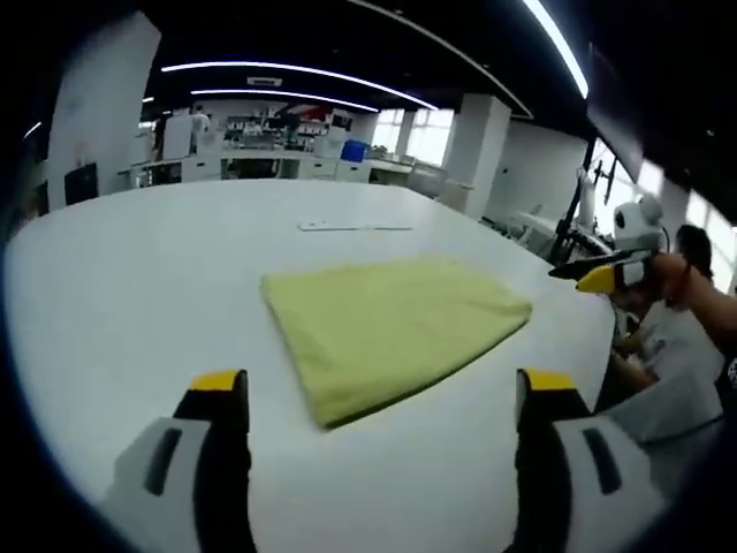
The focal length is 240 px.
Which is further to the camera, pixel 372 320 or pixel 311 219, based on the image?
pixel 311 219

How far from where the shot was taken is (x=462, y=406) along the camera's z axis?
0.20m

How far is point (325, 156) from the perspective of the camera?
236.7 cm

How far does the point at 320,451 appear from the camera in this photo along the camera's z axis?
14.1cm

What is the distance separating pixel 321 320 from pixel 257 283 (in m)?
0.12

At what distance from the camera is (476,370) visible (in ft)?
0.80

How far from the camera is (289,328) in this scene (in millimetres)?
238

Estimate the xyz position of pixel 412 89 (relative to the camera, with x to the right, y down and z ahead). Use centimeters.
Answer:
(78.5, -431.1, 453.9)

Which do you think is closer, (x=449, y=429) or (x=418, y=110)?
(x=449, y=429)

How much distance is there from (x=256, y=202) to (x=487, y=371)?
0.68m

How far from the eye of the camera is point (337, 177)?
8.011ft

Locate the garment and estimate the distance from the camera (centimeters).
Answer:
(392, 328), 28.0 centimeters

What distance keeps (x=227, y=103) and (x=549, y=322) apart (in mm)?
7405

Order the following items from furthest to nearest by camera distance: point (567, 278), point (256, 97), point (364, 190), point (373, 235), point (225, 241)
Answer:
point (256, 97) → point (364, 190) → point (373, 235) → point (225, 241) → point (567, 278)

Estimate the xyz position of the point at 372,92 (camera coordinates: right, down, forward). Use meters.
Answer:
(-0.194, -4.935, 5.399)

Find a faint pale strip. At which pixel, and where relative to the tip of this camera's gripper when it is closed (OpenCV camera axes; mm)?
(351, 227), offset (-62, -154, 434)

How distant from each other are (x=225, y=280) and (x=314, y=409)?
0.731 ft

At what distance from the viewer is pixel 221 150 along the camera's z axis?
172.3 cm

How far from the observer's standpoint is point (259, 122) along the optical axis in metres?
4.75

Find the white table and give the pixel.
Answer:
[127, 277]
